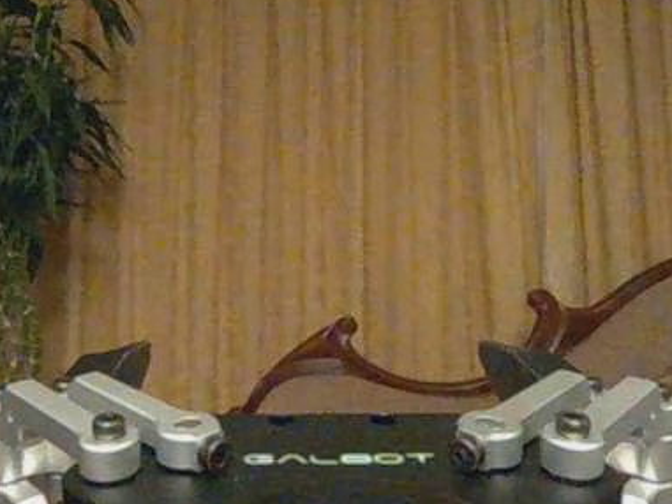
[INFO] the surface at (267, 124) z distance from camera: 257.1 centimetres
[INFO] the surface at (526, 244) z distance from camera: 255.4 centimetres
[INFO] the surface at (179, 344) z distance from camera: 258.4 centimetres
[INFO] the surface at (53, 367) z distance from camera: 248.1 centimetres
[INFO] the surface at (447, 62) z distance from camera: 256.6 centimetres
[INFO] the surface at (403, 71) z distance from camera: 256.9 centimetres
